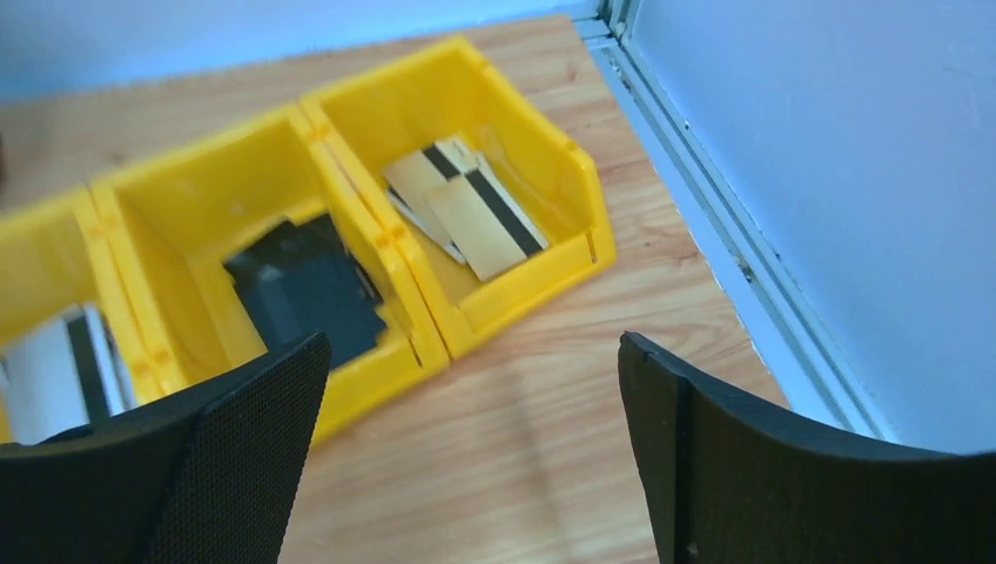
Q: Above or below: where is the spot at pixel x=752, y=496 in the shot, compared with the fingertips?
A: below
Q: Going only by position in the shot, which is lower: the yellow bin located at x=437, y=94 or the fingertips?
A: the fingertips
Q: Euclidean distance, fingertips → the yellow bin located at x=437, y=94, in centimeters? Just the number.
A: 25.6
